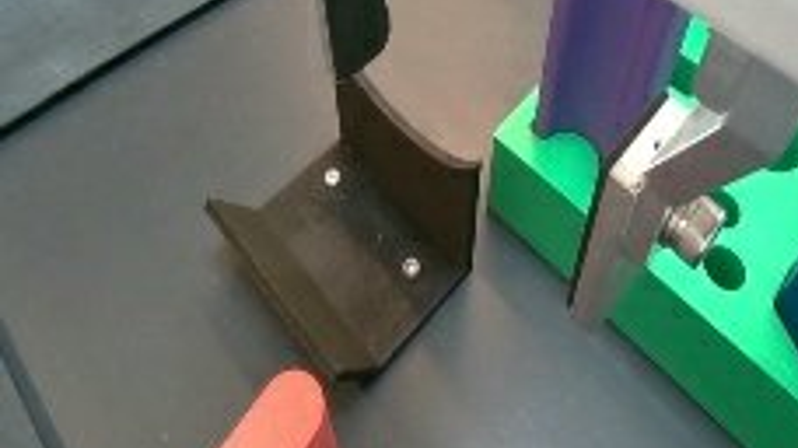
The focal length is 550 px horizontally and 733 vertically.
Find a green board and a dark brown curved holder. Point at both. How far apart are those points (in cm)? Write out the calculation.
Green board: pixel (715, 330), depth ≈ 27.2 cm
Dark brown curved holder: pixel (327, 257), depth ≈ 33.7 cm
Gap in the image plane ≈ 20.9 cm
Depth gap = 33.7 - 27.2 = 6.5 cm
Total distance = √(gap in the image plane² + depth gap²) = √(20.9² + 6.5²) = 21.9 cm
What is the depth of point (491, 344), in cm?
32.1
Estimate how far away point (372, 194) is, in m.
0.359
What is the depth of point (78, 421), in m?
0.295
